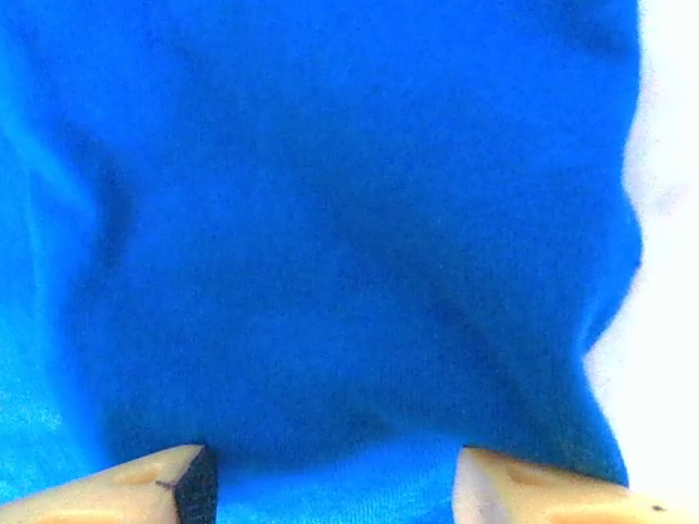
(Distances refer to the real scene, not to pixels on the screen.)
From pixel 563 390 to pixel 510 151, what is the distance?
36 mm

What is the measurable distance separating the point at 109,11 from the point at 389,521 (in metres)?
0.090

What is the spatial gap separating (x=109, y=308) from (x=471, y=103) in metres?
0.064

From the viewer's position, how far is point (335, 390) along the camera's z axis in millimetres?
92

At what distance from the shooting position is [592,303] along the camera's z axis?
0.273 feet

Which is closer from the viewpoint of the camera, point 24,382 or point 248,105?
point 248,105

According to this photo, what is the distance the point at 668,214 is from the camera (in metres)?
0.080

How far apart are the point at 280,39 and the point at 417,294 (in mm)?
42

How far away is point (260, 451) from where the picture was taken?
0.098m

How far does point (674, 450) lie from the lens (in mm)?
88

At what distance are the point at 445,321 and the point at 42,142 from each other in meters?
0.067

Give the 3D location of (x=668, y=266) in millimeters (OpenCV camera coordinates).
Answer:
(44, 1, 82)

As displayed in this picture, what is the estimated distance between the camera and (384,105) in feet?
0.260

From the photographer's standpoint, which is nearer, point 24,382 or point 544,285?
point 544,285

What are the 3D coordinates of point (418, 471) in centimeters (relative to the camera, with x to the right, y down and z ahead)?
(1.1, 3.4, 9.6)

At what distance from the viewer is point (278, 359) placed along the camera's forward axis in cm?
9.3

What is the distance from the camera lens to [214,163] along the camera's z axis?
3.34 inches

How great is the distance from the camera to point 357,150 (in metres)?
0.081

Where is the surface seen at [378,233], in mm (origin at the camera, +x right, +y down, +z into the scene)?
(4, -4, 86)

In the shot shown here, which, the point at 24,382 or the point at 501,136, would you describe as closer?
the point at 501,136
